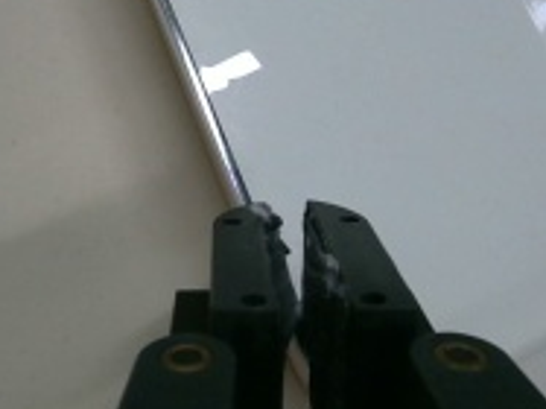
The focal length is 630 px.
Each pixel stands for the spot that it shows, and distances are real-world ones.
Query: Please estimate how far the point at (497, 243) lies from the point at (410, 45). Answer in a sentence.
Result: The distance of the point at (497, 243) from the point at (410, 45) is about 59 millimetres.
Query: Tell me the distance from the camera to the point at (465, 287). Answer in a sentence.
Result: The range from the camera to the point at (465, 287) is 157 millimetres.
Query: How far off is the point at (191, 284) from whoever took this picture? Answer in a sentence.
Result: From the lens, the point at (191, 284) is about 124 millimetres away.
